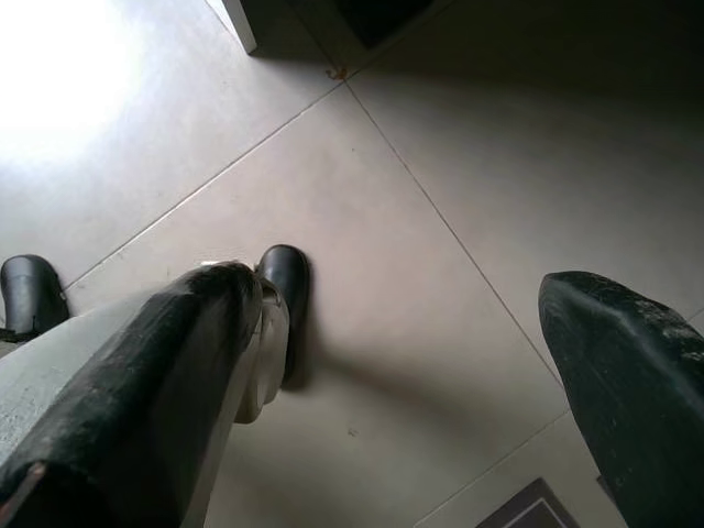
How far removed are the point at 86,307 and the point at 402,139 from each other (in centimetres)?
51.1

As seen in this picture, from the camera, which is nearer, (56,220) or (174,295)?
(174,295)

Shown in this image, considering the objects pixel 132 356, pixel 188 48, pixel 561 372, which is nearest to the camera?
pixel 132 356

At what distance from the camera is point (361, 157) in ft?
2.088

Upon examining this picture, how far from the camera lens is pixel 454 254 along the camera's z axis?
0.653 meters

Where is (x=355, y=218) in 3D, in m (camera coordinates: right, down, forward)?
(0.002, -0.057, 0.641)

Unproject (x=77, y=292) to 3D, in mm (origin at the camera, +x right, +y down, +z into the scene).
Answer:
(-394, 49, 627)

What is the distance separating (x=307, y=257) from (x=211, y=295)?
0.564m

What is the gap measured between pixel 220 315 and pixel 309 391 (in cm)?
59.8

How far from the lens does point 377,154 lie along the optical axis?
2.092 feet

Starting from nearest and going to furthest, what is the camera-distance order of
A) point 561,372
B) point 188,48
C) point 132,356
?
1. point 132,356
2. point 561,372
3. point 188,48

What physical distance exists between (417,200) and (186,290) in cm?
58.8

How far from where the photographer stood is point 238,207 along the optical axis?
63.1cm

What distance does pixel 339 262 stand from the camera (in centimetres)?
64.3

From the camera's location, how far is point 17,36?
0.598 meters

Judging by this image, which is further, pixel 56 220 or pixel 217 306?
pixel 56 220

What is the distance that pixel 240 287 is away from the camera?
9.4cm

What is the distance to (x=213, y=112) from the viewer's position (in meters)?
0.618

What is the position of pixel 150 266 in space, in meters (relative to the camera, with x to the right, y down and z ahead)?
(-0.291, 0.013, 0.630)

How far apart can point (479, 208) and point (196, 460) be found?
62.5 centimetres

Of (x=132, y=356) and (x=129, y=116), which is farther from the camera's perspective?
(x=129, y=116)

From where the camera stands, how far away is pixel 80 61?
0.604 m

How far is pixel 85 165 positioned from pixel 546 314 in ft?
2.227
